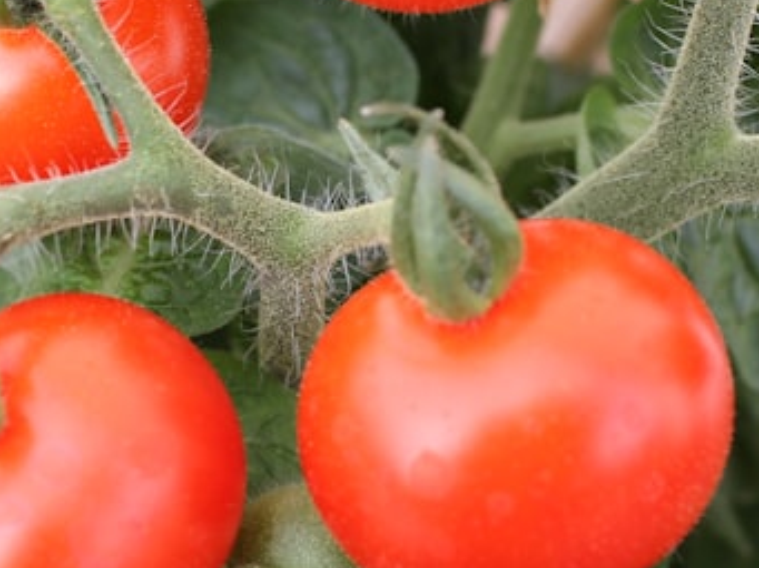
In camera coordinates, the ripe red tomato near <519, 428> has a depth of 6.0 in.
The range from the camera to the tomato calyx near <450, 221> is 6.0 in.
